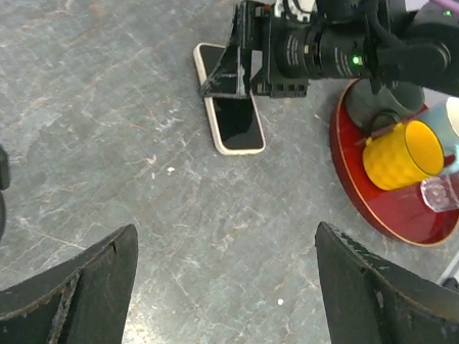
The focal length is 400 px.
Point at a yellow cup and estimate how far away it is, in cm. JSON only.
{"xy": [407, 155], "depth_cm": 55.4}
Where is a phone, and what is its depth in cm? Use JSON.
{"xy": [235, 124], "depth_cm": 51.2}
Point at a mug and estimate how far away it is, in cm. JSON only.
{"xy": [451, 118], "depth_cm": 58.7}
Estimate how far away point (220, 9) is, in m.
0.581
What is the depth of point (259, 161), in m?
0.528
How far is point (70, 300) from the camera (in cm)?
8.7
